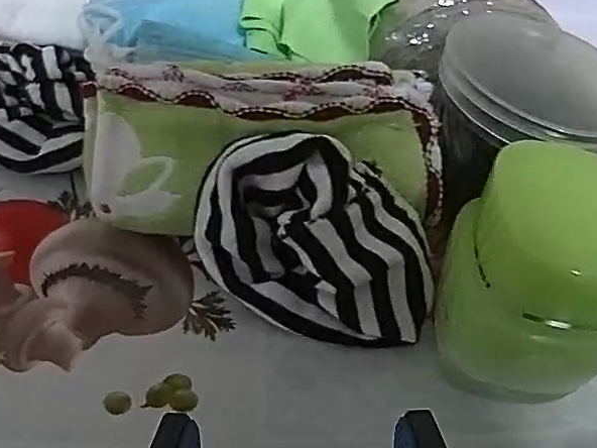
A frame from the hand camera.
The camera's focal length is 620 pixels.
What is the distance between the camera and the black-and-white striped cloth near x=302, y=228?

It's 15.6 centimeters away.

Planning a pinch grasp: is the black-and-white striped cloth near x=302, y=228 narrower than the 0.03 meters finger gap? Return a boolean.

False

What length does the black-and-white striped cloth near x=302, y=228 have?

Roughly 7.5 centimeters.

